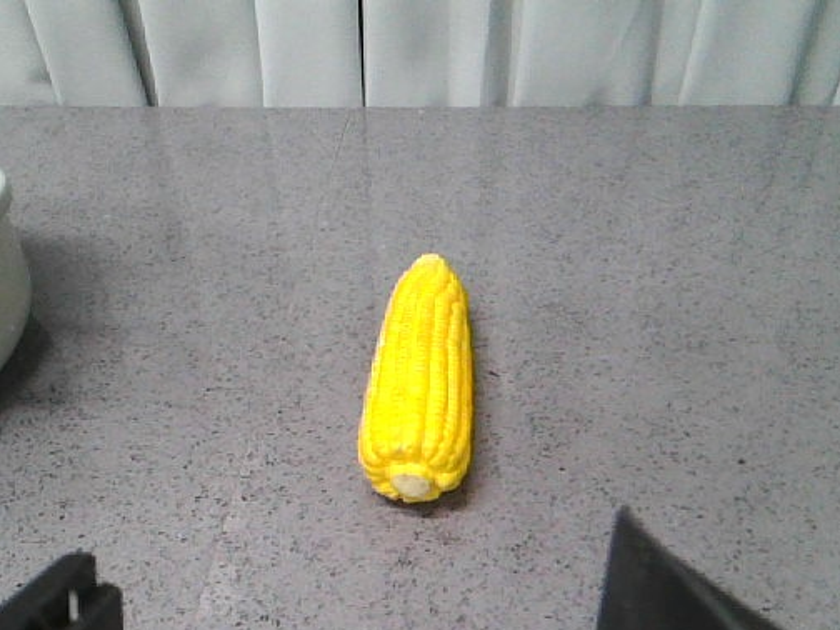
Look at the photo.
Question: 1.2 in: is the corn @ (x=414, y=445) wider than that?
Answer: yes

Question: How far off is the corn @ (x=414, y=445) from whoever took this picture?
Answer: The range from the camera to the corn @ (x=414, y=445) is 14 in.

